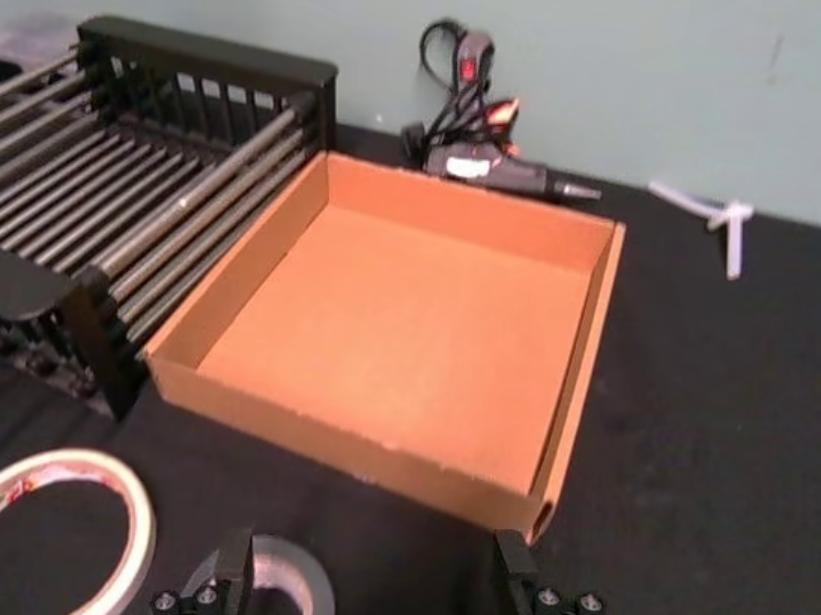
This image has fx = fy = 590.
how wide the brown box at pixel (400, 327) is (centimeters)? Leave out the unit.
20.1
